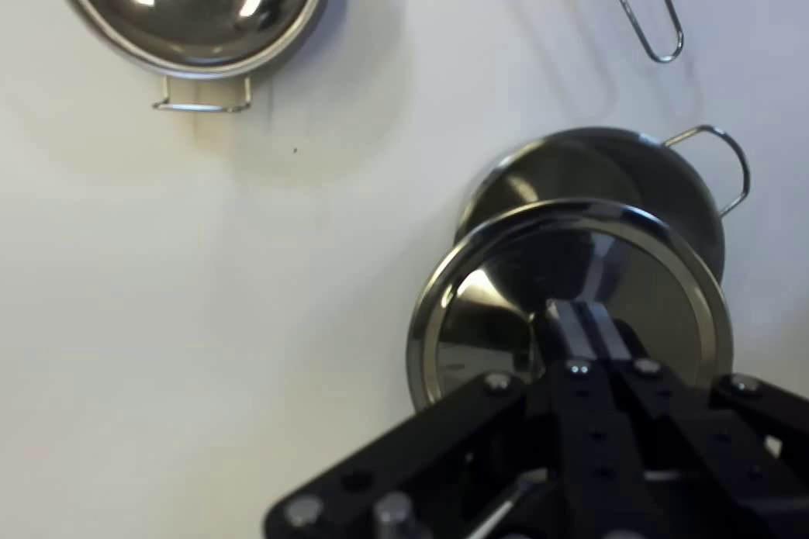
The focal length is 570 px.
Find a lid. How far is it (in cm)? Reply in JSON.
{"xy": [565, 249], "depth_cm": 18.7}
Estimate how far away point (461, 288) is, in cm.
18.8
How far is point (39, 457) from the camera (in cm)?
28.8
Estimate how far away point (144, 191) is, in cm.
25.7
